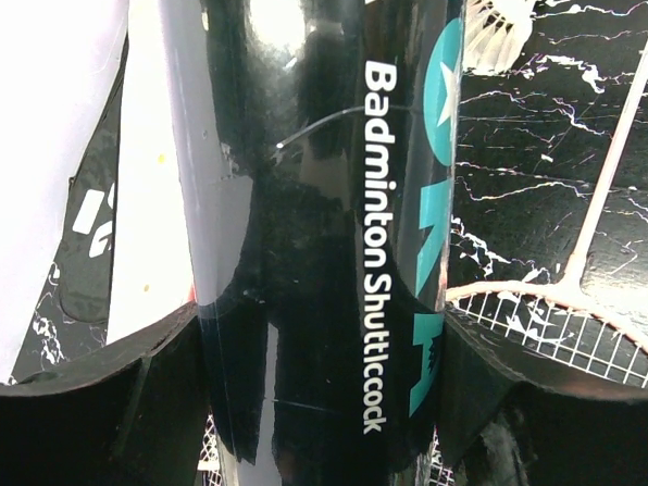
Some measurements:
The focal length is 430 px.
From the viewpoint of this photo, the lettered tube located at <314, 256> is 83 mm away.
Depth comparison of the surface at <419, 69> and the surface at <25, 288>: the farther is the surface at <25, 288>.
In this image, the surface at <465, 82> is behind the surface at <647, 53> by roughly 64 mm.
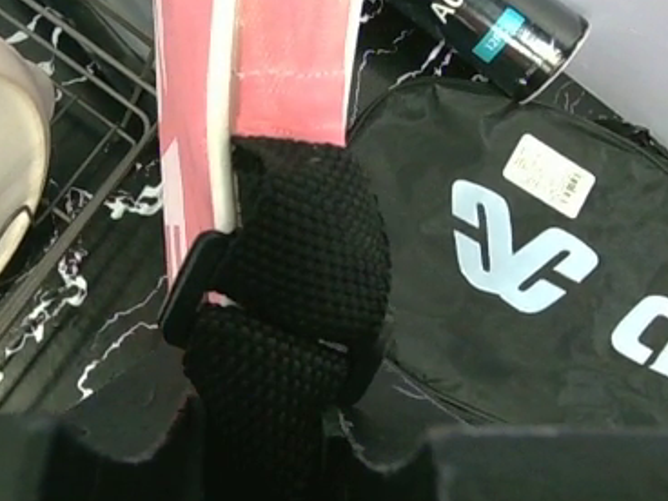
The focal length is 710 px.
From the viewpoint of this photo, the black woven strap located at <284, 298> is 90 mm away.
Depth comparison of the surface at <656, 378> and the surface at <80, 354>: the farther is the surface at <656, 378>.
